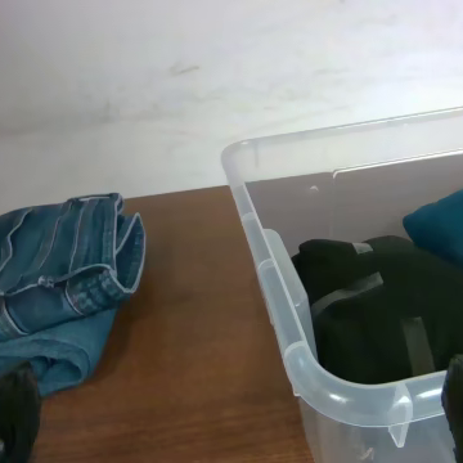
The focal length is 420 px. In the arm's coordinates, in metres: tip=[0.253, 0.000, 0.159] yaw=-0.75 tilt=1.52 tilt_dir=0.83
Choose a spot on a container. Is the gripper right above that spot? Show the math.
Container: pixel (329, 181)
Where the gripper would land: below the picture
Error right in the picture ≈ 0.070 m
Error up in the picture ≈ 0.290 m
Picture right, in the arm's axes = (cos(yaw), sin(yaw)) = (cos(-0.75), sin(-0.75)) = (0.732, -0.682)
Picture up, in the arm's axes = (-sin(yaw), cos(yaw)) = (0.682, 0.732)
Move = error right × picture right + error up × picture up = 0.070 × (0.732, -0.682) + 0.290 × (0.682, 0.732) = (0.249, 0.165) m
New position = tip + move = (0.253, 0.000) + (0.249, 0.165) = (0.502, 0.165) m
Distance to move = √(0.249² + 0.165²) = 0.299 m
Lined up (within 0.02 m)? 0.299 ≥ 0.02, so no
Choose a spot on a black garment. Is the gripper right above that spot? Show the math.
Black garment: pixel (404, 313)
Where the gripper would land: below the picture
Error right in the picture ≈ 0.090 m
Error up in the picture ≈ 0.136 m
Picture right, in the arm's axes = (cos(yaw), sin(yaw)) = (cos(-0.75), sin(-0.75)) = (0.732, -0.682)
Picture up, in the arm's axes = (-sin(yaw), cos(yaw)) = (0.682, 0.732)
Move = error right × picture right + error up × picture up = 0.090 × (0.732, -0.682) + 0.136 × (0.682, 0.732) = (0.159, 0.038) m
New position = tip + move = (0.253, 0.000) + (0.159, 0.038) = (0.412, 0.038) m
Distance to move = √(0.159² + 0.038²) = 0.163 m
Lined up (within 0.02 m)? 0.163 ≥ 0.02, so no
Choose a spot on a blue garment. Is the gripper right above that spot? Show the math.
Blue garment: pixel (16, 302)
Where the gripper would land: below the picture
Error right in the picture ≈ -0.189 m
Error up in the picture ≈ 0.187 m
Picture right, in the arm's axes = (cos(yaw), sin(yaw)) = (cos(-0.75), sin(-0.75)) = (0.732, -0.682)
Picture up, in the arm's axes = (-sin(yaw), cos(yaw)) = (0.682, 0.732)
Move = error right × picture right + error up × picture up = -0.189 × (0.732, -0.682) + 0.187 × (0.682, 0.732) = (-0.011, 0.266) m
New position = tip + move = (0.253, 0.000) + (-0.011, 0.266) = (0.242, 0.266) m
Distance to move = √((-0.011)² + 0.266²) = 0.266 m
Lined up (within 0.02 m)? 0.266 ≥ 0.02, so no
